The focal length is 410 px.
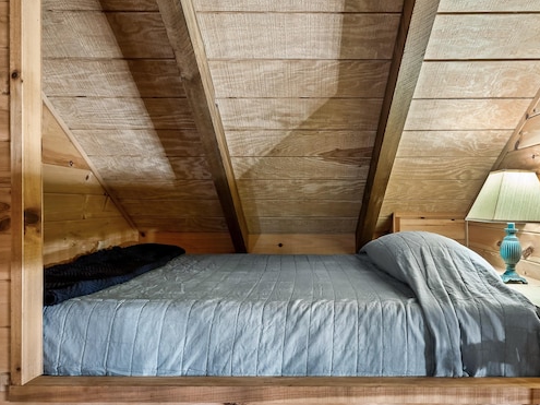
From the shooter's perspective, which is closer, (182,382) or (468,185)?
(182,382)

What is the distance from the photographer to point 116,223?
2.76 meters

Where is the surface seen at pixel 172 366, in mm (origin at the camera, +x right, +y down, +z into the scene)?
(-277, 471, 1182)

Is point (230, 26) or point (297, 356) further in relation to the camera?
point (230, 26)

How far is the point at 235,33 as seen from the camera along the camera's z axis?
1.70 meters

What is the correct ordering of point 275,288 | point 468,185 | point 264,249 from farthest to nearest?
point 264,249
point 468,185
point 275,288

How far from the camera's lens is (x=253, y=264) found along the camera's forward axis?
203 cm

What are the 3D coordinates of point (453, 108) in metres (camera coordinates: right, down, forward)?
(0.89, -0.46, 1.92)

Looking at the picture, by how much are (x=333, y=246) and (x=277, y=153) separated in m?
0.94

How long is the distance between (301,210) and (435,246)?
1211 millimetres

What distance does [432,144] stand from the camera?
6.99ft

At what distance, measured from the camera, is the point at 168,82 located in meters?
1.93

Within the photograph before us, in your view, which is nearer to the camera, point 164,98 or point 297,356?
point 297,356

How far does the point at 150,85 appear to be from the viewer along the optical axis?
1953 mm

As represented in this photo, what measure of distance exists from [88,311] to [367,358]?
832 mm

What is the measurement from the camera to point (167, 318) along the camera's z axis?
122cm

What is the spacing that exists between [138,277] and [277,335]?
776mm

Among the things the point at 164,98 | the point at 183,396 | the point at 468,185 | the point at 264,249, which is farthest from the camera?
the point at 264,249

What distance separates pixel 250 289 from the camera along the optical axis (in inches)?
56.8

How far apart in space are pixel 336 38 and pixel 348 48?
70 mm

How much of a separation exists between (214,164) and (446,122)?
120cm

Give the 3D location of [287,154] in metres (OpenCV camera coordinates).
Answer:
(0.10, -0.26, 2.22)

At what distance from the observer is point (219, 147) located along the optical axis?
205cm
